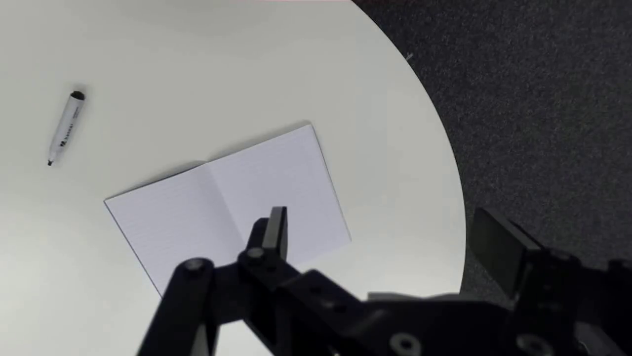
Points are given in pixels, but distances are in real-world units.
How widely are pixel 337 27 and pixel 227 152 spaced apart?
251 millimetres

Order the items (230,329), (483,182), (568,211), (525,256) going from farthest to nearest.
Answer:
(568,211)
(483,182)
(230,329)
(525,256)

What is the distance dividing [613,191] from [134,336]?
1921 mm

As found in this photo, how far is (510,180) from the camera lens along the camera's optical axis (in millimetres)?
1443

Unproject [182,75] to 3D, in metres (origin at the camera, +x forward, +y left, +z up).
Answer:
(0.493, 0.186, 0.148)

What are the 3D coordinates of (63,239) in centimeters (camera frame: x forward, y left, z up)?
(54.4, 39.7, -9.9)

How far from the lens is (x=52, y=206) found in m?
0.526

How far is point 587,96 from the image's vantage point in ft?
4.487

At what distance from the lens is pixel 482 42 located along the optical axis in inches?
49.27

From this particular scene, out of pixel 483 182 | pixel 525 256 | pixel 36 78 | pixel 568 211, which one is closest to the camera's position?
pixel 525 256

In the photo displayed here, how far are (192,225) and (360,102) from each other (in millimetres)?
340

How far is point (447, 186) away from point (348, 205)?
18.1 centimetres

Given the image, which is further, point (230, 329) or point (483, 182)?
point (483, 182)

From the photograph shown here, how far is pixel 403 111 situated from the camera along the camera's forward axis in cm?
55.0

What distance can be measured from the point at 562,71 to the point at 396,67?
1.188 meters

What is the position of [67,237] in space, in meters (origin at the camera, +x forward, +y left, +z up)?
(0.544, 0.391, -0.096)

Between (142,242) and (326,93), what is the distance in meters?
0.386

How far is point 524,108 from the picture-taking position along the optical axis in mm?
1350

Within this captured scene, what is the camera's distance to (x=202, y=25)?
18.75 inches

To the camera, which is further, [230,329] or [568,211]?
[568,211]

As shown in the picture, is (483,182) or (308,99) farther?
(483,182)

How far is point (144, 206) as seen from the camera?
54.2 cm

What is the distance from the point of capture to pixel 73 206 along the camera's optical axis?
0.530 metres
